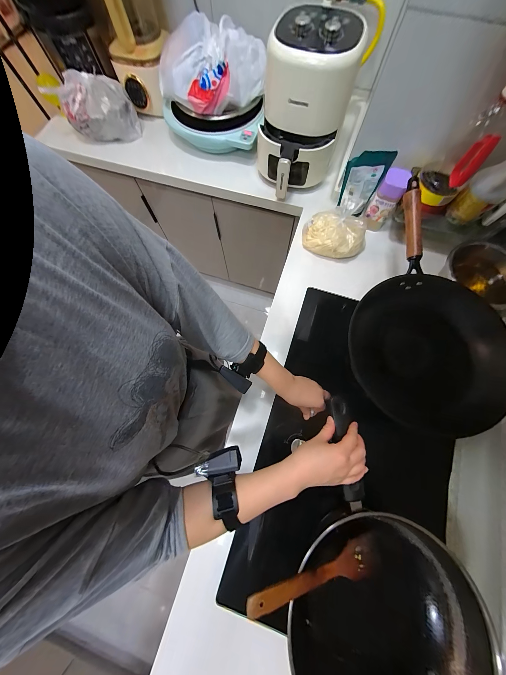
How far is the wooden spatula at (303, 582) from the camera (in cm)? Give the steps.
Edges: (249, 619), (372, 550)
Real span ≈ 22.9 cm
Span in pixels = √((372 - 249)² + (619 - 550)²) = 141 px
Focal length ≈ 220 px
Distance = focal length · real span / span in pixels = 220 · 22.9 / 141 = 35.7 cm
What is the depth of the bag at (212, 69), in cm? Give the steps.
Edges: (159, 65), (265, 65)
Real span ≈ 31.5 cm
Span in pixels = 265 - 159 = 106 px
Distance = focal length · real span / span in pixels = 220 · 31.5 / 106 = 65.4 cm
